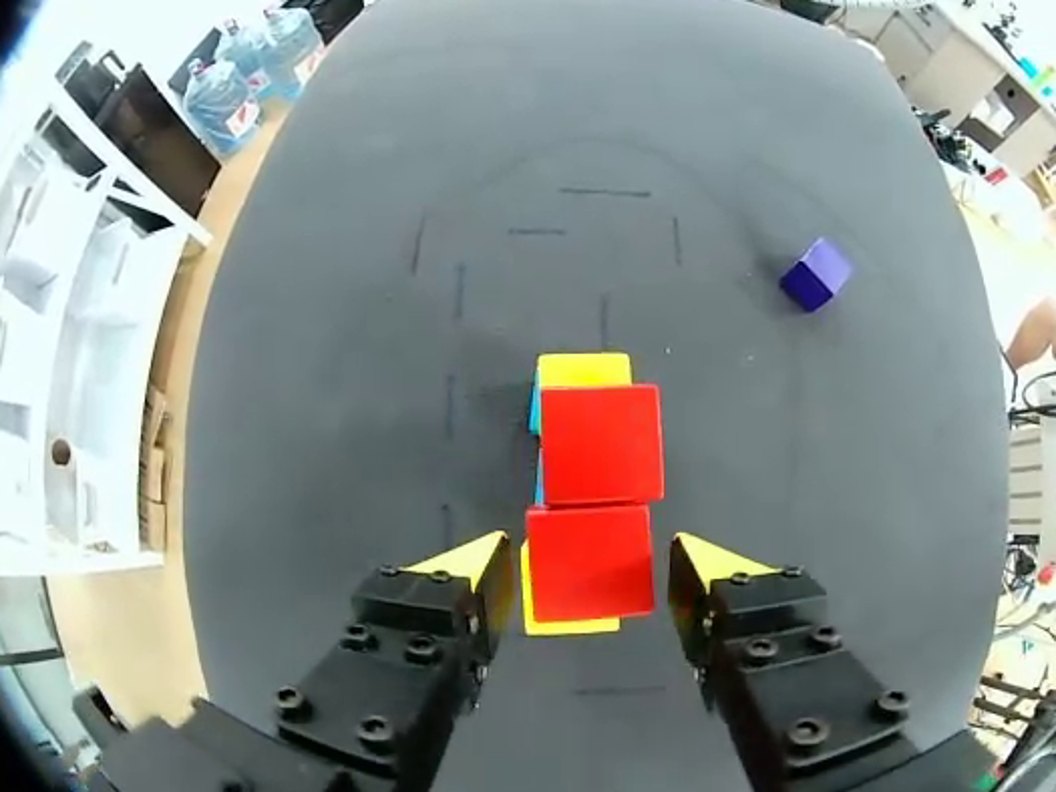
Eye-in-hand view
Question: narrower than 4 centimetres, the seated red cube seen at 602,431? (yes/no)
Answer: Yes

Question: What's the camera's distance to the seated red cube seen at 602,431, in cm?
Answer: Roughly 10.5 centimetres

